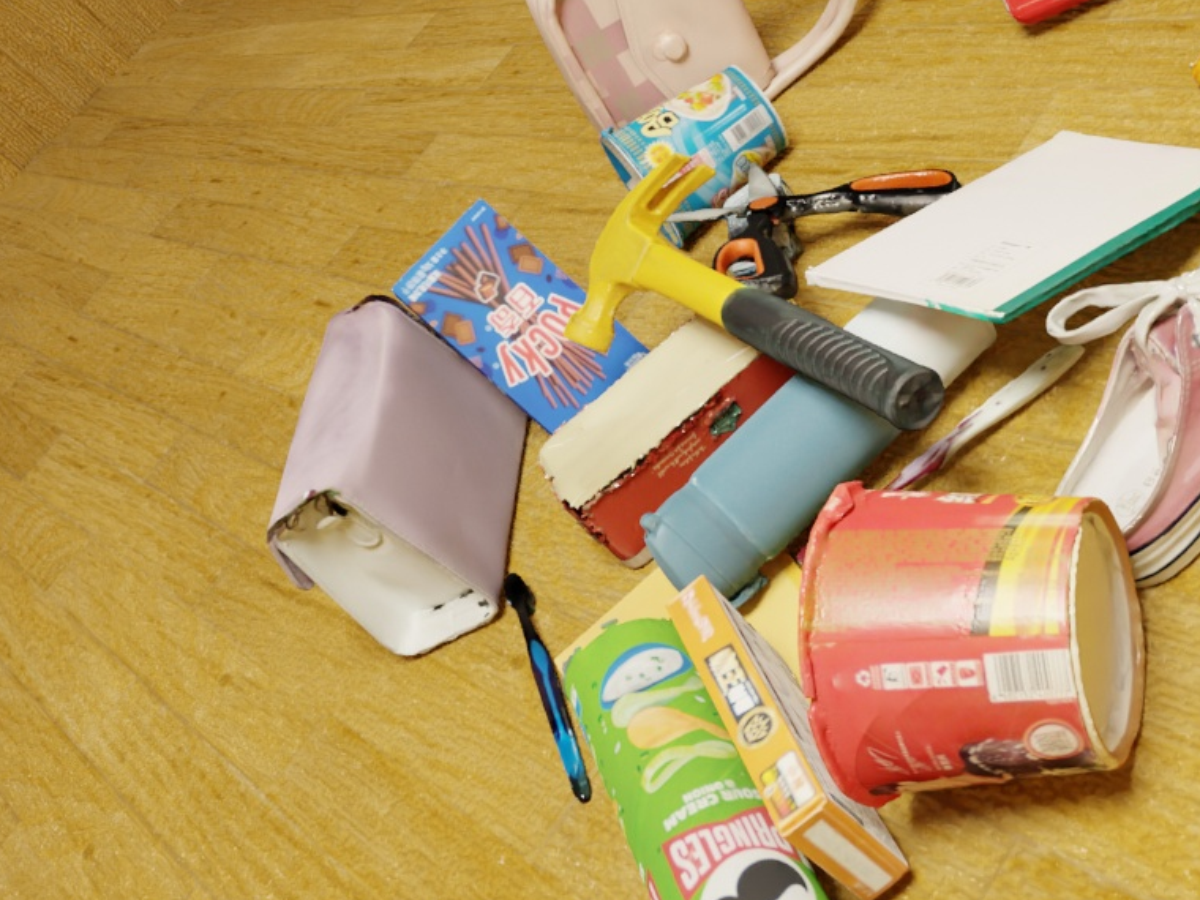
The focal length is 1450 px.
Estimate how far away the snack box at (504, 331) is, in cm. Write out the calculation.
Edges: (433, 242), (601, 393)
Real size parallel to the image plane ≈ 14.8 cm
Size in pixels = sqrt((601 - 433)^2 + (393 - 242)^2) = 226 px
Depth = focal length * real size / size in pixels = 1450 * 14.8 / 226 = 95.0 cm
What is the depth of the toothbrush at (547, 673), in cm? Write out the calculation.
Edges: (511, 572), (590, 800)
Real size parallel to the image plane ≈ 13.7 cm
Size in pixels = sqrt((590 - 511)^2 + (800 - 572)^2) = 241 px
Depth = focal length * real size / size in pixels = 1450 * 13.7 / 241 = 82.4 cm
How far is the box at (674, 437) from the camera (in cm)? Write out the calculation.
Edges: (725, 333), (578, 522)
Real size parallel to the image plane ≈ 14.2 cm
Size in pixels = sqrt((725 - 578)^2 + (522 - 333)^2) = 239 px
Depth = focal length * real size / size in pixels = 1450 * 14.2 / 239 = 86.2 cm
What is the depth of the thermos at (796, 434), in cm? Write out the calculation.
Edges: (948, 312), (674, 586)
Real size parallel to the image plane ≈ 20.7 cm
Size in pixels = sqrt((948 - 674)^2 + (586 - 312)^2) = 387 px
Depth = focal length * real size / size in pixels = 1450 * 20.7 / 387 = 77.6 cm
